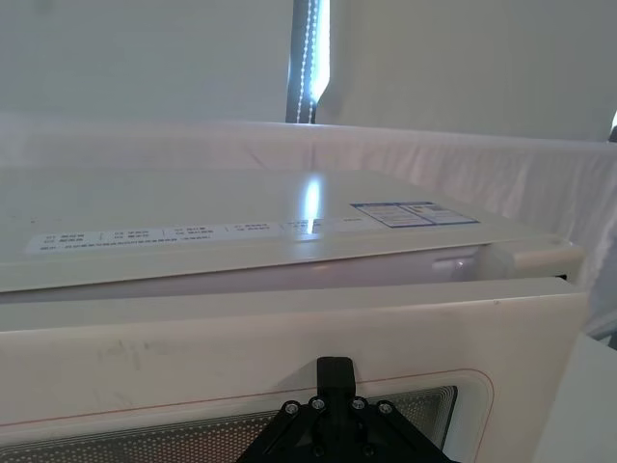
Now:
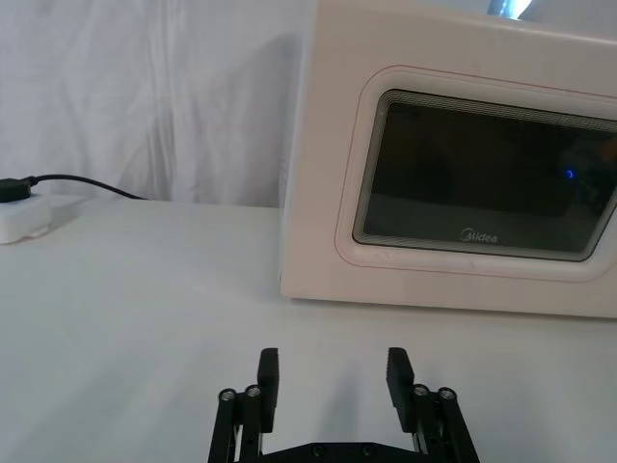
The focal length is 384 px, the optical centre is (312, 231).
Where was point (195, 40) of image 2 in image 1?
out of view
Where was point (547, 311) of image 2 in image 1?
out of view
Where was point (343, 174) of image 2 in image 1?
out of view
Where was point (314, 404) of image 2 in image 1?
out of view
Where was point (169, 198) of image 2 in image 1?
out of view
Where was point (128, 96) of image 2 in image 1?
out of view
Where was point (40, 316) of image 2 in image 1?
out of view
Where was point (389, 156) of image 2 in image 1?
out of view
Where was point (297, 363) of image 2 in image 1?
out of view
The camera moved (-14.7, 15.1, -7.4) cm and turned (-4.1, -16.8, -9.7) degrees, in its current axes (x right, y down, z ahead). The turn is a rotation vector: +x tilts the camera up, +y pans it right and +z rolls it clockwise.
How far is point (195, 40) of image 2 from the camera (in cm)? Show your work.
Same point in image 1: out of view, so can't triangulate
Depth ~ 51.4 cm
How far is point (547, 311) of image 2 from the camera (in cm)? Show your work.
Same point in image 1: out of view, so can't triangulate
Depth ~ 36.8 cm
